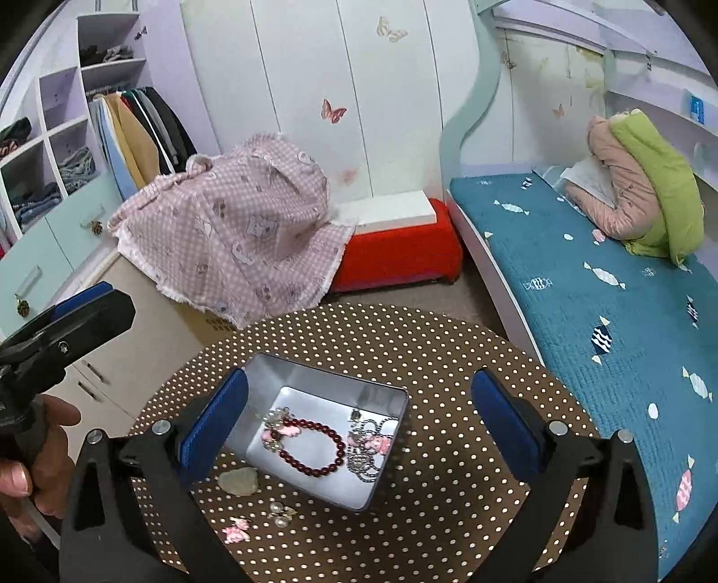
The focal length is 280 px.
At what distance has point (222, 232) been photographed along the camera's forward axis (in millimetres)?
713

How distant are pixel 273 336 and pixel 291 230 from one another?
0.76 metres

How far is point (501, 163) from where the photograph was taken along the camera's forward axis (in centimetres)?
122.4

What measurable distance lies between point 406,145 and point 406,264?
59.8 cm

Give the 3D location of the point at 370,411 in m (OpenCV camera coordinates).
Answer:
(0.011, 0.109, 0.239)

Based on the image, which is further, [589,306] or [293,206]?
[293,206]

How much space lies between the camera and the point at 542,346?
0.55 m

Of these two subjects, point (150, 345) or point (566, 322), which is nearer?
point (566, 322)

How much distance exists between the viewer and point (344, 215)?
1303mm

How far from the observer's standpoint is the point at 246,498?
18.9 cm

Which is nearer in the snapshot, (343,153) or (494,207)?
(494,207)

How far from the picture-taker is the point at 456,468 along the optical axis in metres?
0.19

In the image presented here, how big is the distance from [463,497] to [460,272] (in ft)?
4.41

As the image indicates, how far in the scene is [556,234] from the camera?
82.3cm

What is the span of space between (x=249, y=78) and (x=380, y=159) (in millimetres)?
800

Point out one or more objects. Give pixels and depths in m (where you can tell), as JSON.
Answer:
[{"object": "red bench", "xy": [395, 260], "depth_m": 1.254}, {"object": "small pink charm", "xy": [236, 534]}, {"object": "pink checked cloth", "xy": [234, 242], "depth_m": 0.745}, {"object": "silver tin", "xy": [314, 372], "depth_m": 0.219}, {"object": "round brown dotted table", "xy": [449, 359], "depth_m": 0.270}, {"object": "pink bunny charm", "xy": [281, 431], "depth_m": 0.234}]

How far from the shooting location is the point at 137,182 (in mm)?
772

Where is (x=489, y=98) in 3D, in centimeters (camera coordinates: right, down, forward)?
(63.8, -94.5, 99.4)
